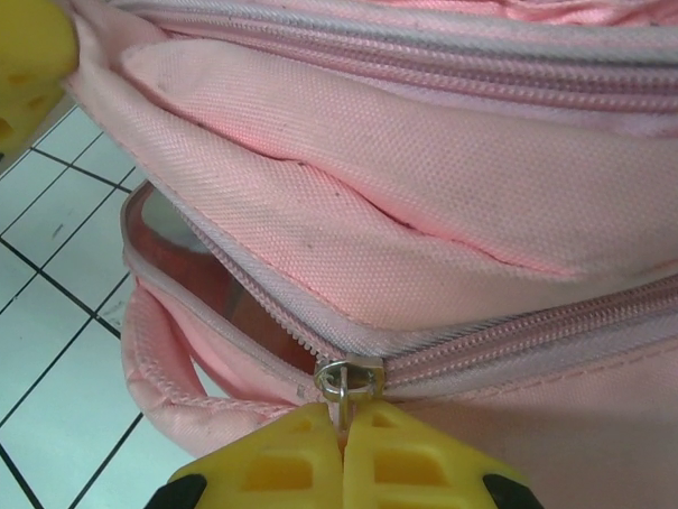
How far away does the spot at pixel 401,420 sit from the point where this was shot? 3.1 inches
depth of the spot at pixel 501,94 3.2 inches
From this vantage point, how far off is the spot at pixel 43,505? 9.8 inches
